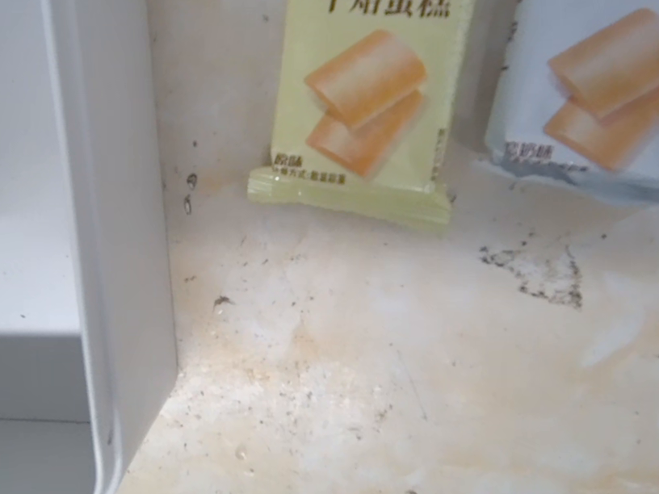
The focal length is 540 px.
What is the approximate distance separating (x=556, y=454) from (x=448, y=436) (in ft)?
0.100

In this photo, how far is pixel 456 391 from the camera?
0.175 meters

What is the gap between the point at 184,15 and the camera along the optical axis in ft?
0.488

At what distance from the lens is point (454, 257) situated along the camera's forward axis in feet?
0.543

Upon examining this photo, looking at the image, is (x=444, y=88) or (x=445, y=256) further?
(x=445, y=256)

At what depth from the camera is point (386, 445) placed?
0.589ft

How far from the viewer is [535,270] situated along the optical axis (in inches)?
6.55

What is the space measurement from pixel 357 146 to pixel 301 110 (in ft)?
0.054

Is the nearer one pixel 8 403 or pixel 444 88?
pixel 444 88

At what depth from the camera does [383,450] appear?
180mm

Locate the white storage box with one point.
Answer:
[92,162]

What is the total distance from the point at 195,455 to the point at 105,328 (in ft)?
0.279

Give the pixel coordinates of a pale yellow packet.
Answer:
(377, 27)

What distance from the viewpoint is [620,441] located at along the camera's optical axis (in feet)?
0.585

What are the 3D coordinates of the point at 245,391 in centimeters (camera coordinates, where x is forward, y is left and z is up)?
(17.6, 2.8, -4.4)

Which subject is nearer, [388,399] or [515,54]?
[515,54]

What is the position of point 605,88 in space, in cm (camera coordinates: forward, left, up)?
(14.0, -6.1, 3.4)

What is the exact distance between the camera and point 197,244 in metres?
0.164

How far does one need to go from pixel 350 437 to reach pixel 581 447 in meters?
0.066
